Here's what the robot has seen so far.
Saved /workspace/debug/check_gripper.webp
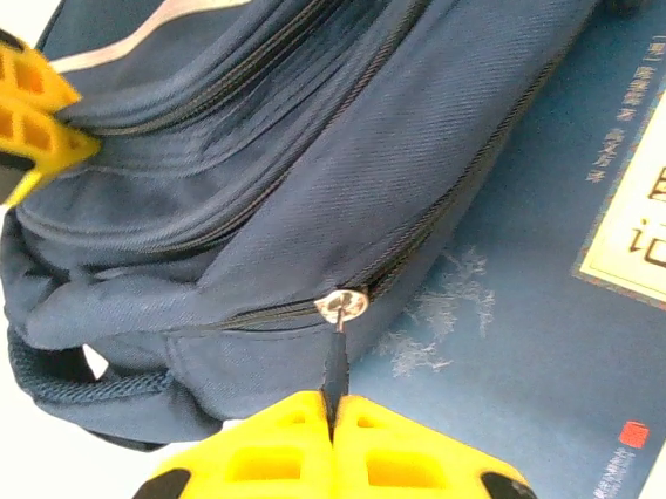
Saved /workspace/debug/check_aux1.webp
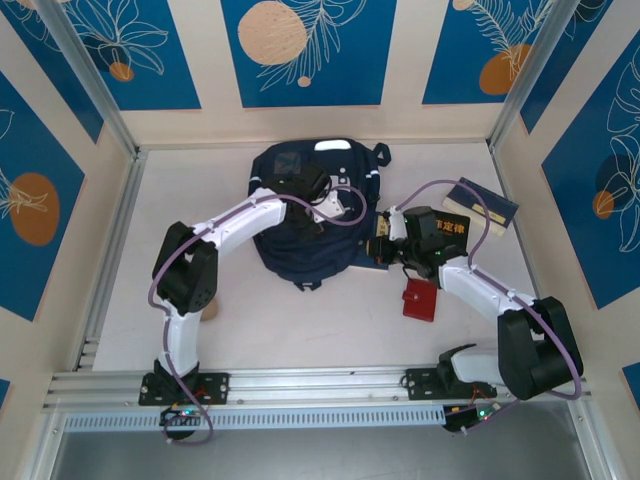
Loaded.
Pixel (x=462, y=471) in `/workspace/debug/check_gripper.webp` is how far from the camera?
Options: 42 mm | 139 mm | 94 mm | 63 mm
63 mm

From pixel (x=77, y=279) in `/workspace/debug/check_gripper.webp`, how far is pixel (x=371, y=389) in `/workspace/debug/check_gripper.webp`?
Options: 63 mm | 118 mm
118 mm

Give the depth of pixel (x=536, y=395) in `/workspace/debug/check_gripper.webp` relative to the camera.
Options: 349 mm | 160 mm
160 mm

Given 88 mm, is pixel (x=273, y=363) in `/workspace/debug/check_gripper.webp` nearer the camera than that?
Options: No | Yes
No

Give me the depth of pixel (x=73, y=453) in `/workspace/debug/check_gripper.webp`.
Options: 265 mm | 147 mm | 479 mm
265 mm

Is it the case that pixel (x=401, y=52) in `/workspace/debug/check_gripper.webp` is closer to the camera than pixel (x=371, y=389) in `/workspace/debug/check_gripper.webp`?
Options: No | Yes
Yes

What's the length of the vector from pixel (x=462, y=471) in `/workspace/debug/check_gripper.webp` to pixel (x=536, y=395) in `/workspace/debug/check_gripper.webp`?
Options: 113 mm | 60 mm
113 mm

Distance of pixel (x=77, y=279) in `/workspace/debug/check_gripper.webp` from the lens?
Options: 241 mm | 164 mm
164 mm

